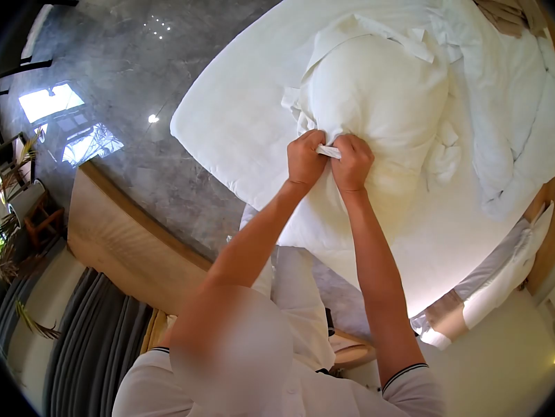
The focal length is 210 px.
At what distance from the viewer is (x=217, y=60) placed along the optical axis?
1.419 ft

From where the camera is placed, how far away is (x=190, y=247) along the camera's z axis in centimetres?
155.7

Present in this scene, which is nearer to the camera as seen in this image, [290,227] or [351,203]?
[351,203]

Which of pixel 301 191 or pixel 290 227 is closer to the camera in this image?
pixel 301 191

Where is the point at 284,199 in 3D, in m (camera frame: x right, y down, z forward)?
(0.012, -0.018, 0.403)

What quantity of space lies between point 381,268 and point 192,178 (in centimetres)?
114.4

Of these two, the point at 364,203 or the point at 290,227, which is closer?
the point at 364,203

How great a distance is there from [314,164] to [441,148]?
0.444 meters

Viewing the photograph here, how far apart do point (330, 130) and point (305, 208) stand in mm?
202

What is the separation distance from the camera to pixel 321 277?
69.72 inches

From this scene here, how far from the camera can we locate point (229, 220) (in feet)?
4.299

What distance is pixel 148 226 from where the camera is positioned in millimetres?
1296

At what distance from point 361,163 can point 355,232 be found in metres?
0.141

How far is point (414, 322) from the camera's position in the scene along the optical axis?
1615mm

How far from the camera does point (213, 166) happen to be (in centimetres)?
58.0

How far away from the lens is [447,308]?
142.2 cm

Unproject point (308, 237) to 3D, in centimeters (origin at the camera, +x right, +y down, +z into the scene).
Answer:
(8.4, 7.8, 56.9)

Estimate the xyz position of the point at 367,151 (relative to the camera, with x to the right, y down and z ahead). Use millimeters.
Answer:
(169, -107, 364)

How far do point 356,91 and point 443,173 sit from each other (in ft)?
1.402

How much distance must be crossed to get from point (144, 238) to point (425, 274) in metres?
1.744

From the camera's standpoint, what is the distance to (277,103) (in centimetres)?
48.9
